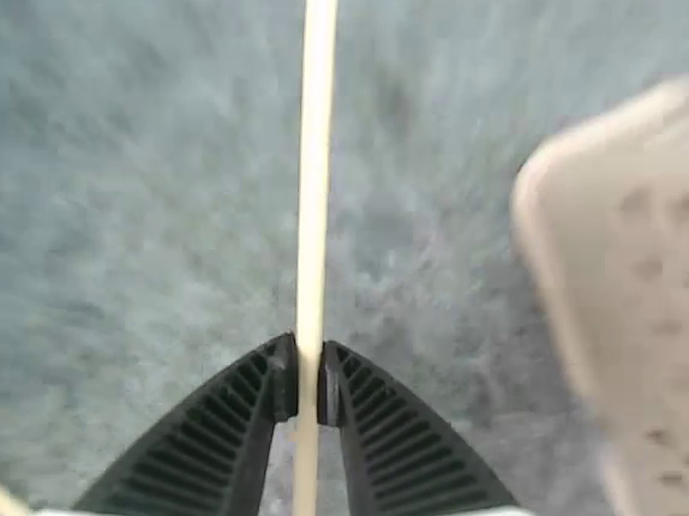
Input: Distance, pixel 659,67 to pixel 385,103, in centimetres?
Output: 8.5 centimetres
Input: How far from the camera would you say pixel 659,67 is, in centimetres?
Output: 16.3 centimetres
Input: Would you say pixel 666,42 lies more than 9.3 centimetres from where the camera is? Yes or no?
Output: Yes
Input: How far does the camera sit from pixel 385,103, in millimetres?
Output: 151 millimetres
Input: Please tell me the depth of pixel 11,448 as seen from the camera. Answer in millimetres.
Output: 150 millimetres
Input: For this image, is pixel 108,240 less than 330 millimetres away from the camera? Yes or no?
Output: Yes
